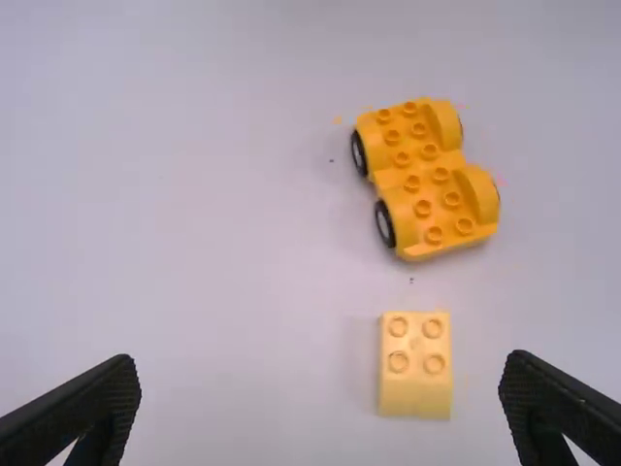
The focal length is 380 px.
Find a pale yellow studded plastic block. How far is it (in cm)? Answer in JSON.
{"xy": [414, 363], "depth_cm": 17.1}
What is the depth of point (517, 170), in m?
0.225
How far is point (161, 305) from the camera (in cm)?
21.4
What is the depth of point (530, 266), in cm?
20.3
